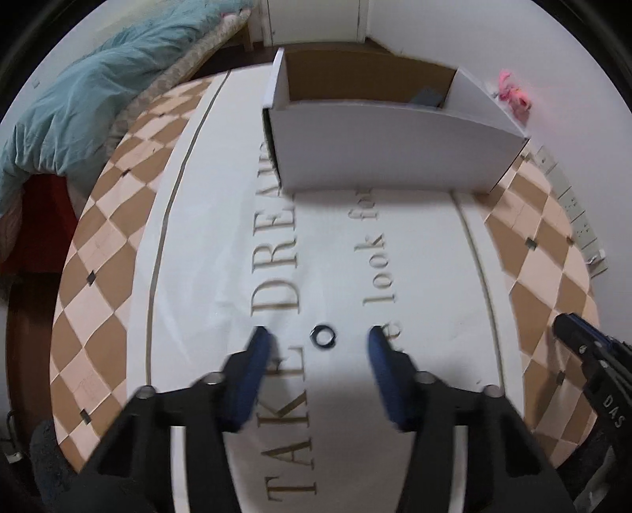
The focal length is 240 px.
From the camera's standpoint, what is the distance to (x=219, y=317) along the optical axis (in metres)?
0.13

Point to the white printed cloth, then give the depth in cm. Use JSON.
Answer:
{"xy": [221, 276], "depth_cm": 14.2}

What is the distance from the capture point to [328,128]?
0.12m

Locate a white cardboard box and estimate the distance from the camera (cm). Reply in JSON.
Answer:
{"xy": [395, 154], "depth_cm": 13.6}

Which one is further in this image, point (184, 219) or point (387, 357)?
point (184, 219)

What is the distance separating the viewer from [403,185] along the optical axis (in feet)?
0.54

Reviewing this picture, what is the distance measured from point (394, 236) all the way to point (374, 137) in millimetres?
65

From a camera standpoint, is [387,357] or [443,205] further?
[443,205]

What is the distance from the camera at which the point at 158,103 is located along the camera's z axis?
0.838 ft

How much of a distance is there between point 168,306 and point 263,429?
3.75 inches

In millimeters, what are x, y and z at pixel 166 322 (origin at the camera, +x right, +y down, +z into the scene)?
(-95, 34, 129)

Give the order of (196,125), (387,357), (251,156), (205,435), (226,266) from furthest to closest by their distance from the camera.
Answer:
(196,125)
(251,156)
(226,266)
(387,357)
(205,435)

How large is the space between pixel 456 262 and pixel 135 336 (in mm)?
222

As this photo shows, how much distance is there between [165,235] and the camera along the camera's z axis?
15.4 cm

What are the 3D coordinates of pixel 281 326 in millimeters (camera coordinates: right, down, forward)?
(-20, 32, 130)

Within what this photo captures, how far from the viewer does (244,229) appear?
6.09 inches

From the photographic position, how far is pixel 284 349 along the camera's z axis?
0.410 feet

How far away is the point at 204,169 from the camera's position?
18.0 centimetres

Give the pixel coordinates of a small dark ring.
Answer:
[324, 338]

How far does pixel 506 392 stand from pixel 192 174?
293mm
